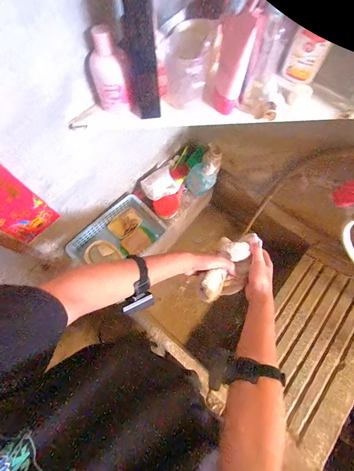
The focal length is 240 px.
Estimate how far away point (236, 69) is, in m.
0.360
